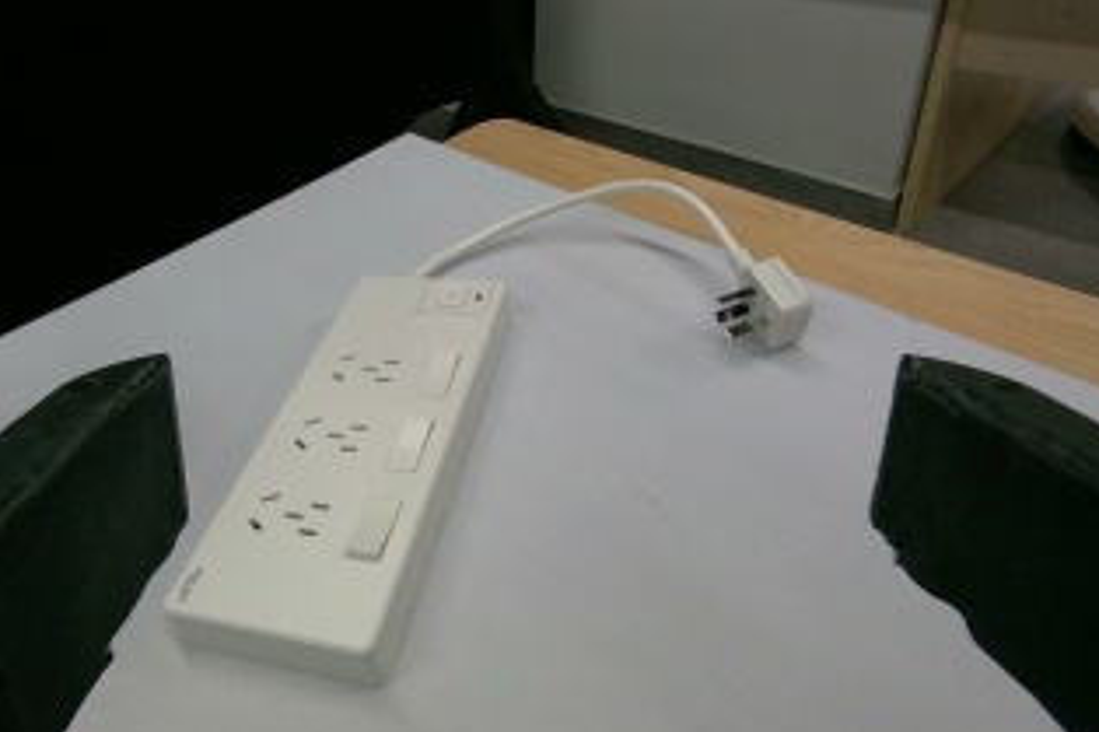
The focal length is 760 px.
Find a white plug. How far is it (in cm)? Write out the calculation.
Pixel: (764, 309)
Edges: (741, 287), (802, 335)
Span in the image = √((802 − 741)² + (335 − 287)²) = 78 px
Physical span ≈ 3.6 cm
Distance from the camera = focal length × physical span / span in the image = 760 × 3.6 / 78 = 35.1 cm
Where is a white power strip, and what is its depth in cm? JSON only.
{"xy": [302, 579], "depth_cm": 28.1}
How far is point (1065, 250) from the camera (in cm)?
132.0
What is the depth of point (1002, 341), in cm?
37.9
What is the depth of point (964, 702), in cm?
23.6
